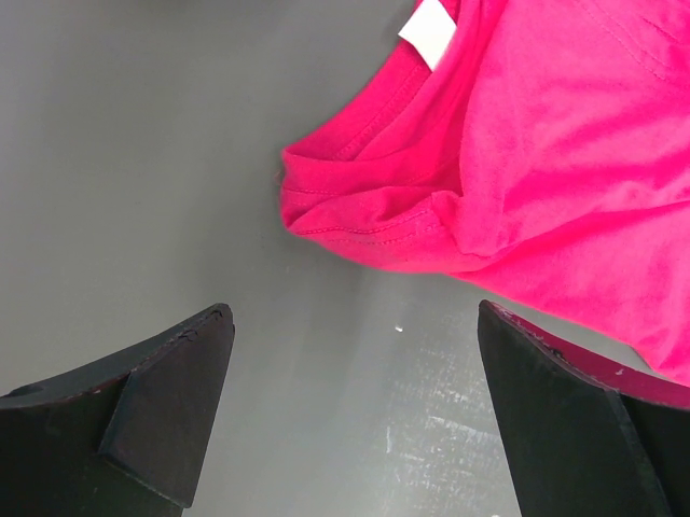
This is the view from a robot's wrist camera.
1. I need the actual distance from pixel [135, 354] to the bunched collar near [367, 205], not the on-screen one. I need it in inches. Leave out the unit.
5.0
2. Along the viewing direction, how far away is the bunched collar near [367, 205] (inches)? Leave out the unit.
7.9
3. Give the range difference of pixel [221, 498] relative to pixel [135, 354]. I need it in inches. Leave out the unit.
4.9
